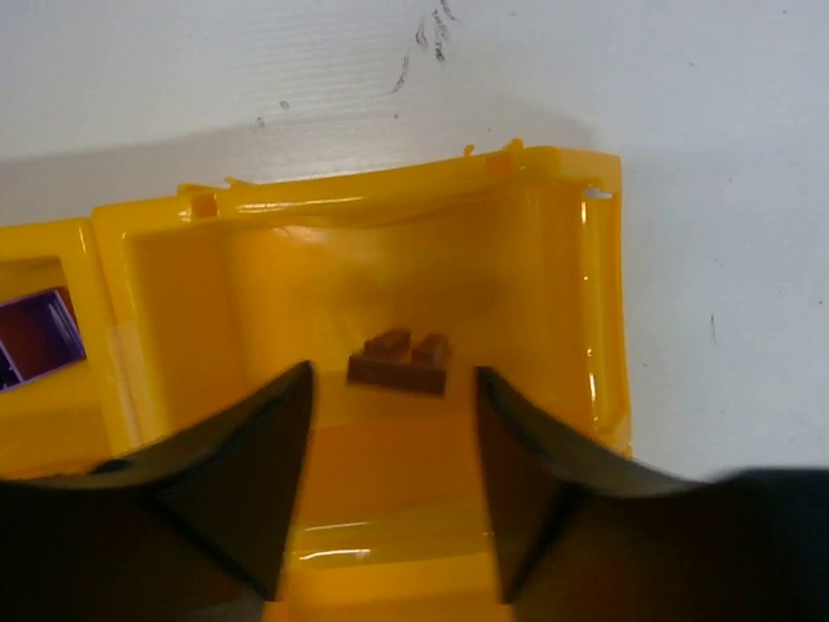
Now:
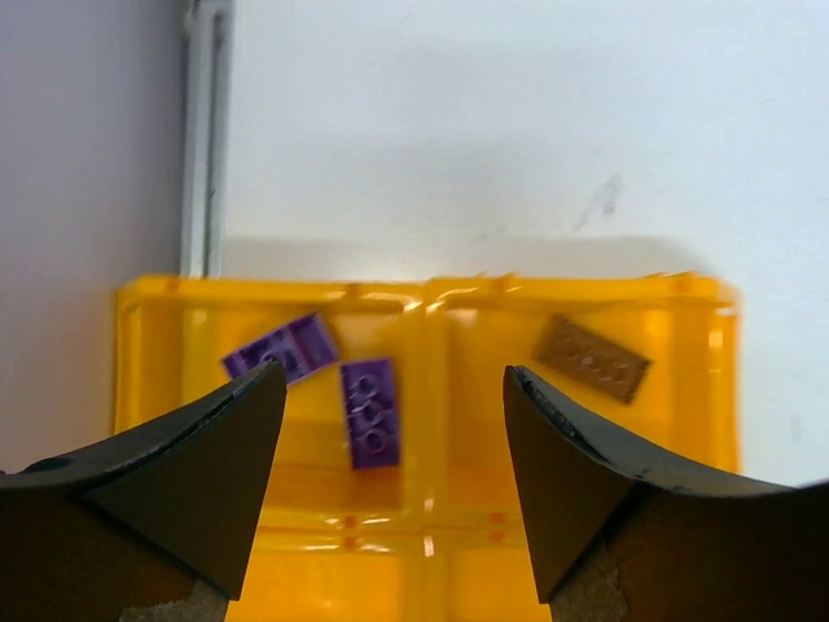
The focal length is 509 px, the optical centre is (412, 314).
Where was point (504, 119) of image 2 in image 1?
out of view
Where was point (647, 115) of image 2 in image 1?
out of view
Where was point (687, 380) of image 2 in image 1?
[559, 292]
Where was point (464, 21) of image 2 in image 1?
out of view
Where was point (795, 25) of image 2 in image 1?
out of view
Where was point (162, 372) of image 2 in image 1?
out of view
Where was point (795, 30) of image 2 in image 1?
out of view
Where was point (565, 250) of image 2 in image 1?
[381, 126]
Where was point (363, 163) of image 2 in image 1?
[58, 28]
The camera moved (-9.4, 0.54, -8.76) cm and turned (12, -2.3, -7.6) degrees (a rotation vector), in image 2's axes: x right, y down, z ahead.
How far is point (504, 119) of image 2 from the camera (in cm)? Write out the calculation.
Match in image 1: out of view, so can't triangulate
Depth by eye ≈ 32.7 cm
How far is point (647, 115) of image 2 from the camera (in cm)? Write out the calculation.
Match in image 1: out of view, so can't triangulate
Depth by eye ≈ 32.6 cm
